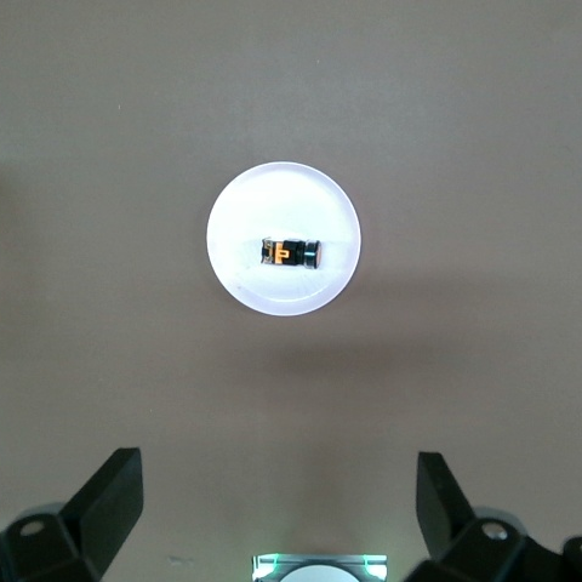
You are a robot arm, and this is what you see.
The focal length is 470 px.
Tool tip moves 30 inches along its heading. Still short of the plate at [280, 200] afterwards?
Answer:
No
How far left or right should I steer the arm to line up with the plate at [280, 200]?
Answer:
1.0 inches to the left
camera image wise should i go up or down to be aiming at the plate at [280, 200]
Answer:
Up
